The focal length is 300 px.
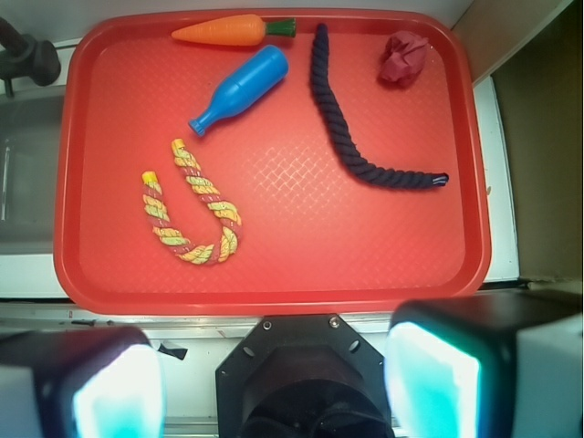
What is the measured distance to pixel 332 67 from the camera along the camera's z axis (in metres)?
0.286

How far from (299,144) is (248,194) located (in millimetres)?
66

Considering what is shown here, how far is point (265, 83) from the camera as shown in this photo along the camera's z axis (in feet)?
0.870

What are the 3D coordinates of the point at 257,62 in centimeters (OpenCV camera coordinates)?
(-1.7, -14.2, 26.1)

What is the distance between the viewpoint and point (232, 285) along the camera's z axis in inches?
10.44

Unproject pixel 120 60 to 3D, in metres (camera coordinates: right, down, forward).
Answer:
(-0.152, -0.158, 0.280)

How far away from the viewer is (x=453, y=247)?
0.274 metres

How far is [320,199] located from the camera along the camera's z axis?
0.274 m

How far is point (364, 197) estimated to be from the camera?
0.275 meters

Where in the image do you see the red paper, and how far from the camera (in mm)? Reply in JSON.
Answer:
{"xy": [404, 56], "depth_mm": 274}

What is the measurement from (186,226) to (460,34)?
0.338 meters

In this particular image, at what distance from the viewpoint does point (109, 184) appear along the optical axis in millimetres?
271

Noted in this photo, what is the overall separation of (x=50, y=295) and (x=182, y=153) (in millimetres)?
184

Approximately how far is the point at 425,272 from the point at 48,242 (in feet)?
1.168

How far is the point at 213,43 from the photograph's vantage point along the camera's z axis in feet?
0.918
